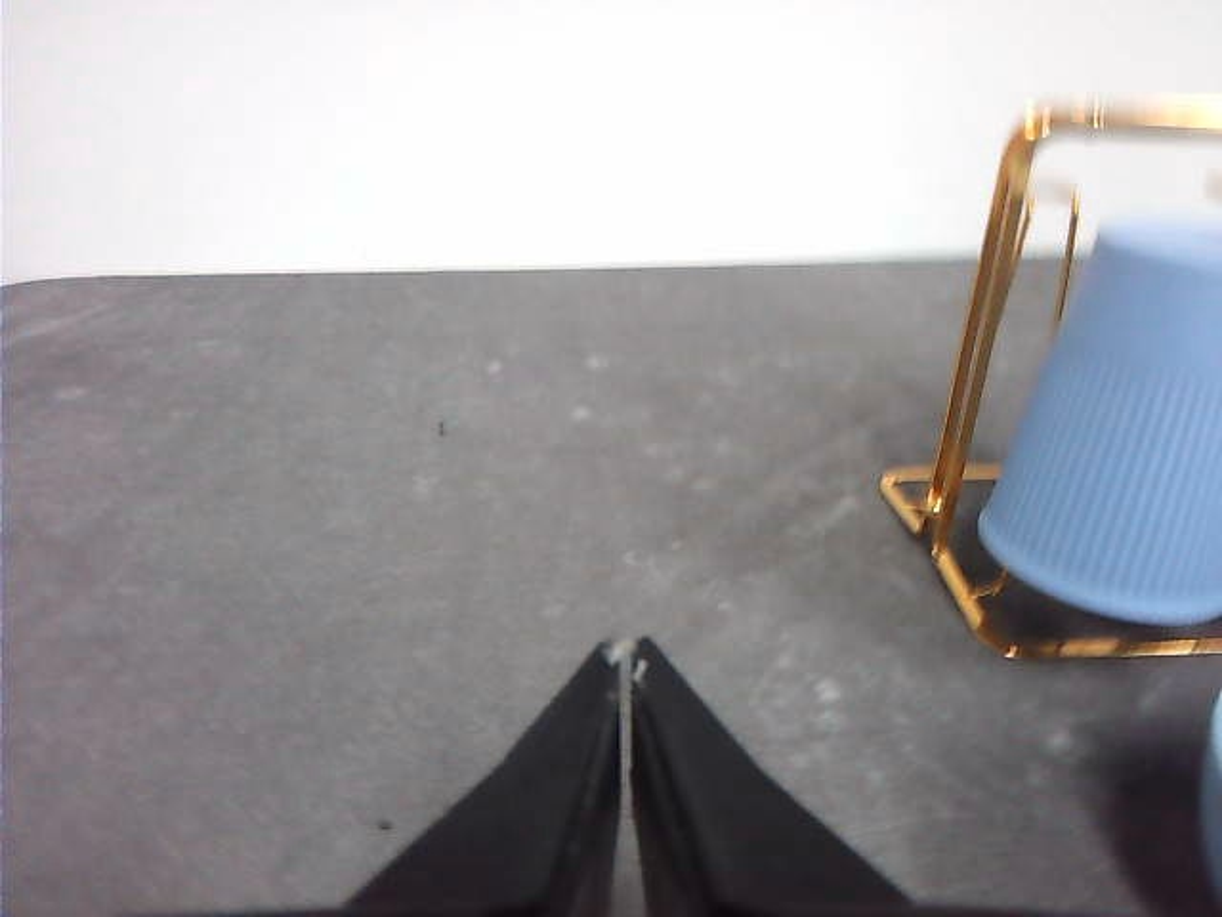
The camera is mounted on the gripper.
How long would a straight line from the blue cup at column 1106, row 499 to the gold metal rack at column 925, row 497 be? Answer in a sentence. The real-world distance between the blue cup at column 1106, row 499 and the gold metal rack at column 925, row 497 is approximately 5.8 inches.
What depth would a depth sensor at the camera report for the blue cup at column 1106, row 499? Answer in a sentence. Seen from the camera, the blue cup at column 1106, row 499 lies at a depth of 10.6 inches.
